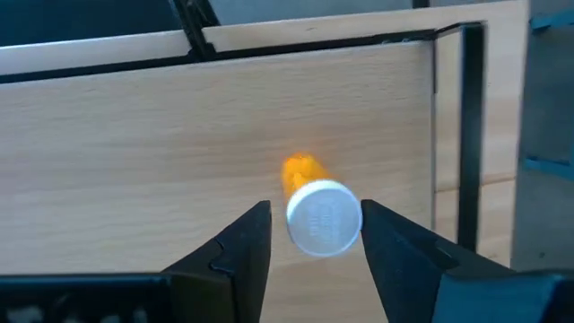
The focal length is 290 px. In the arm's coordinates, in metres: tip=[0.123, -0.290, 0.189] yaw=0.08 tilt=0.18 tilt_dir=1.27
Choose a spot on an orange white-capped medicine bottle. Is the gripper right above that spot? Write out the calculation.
Orange white-capped medicine bottle: pixel (324, 205)
Where the gripper would land: (321, 211)
Gap right in the picture ≈ -0.001 m
Gap up in the picture ≈ 0.006 m
Picture right, in the arm's axes = (cos(yaw), sin(yaw)) = (cos(0.08), sin(0.08)) = (0.997, 0.080)
Picture up, in the arm's axes = (-sin(yaw), cos(yaw)) = (-0.080, 0.997)
Move = gap right * picture right + gap up * picture up = -0.001 * (0.997, 0.080) + 0.006 * (-0.080, 0.997) = (-0.001, 0.006) m
New position = tip + move = (0.123, -0.290) + (-0.001, 0.006) = (0.122, -0.284) m
Length of the move = sqrt((-0.001)^2 + 0.006^2) = 0.006 m
Lined up (within 0.02 m)? 0.006 < 0.02, so yes
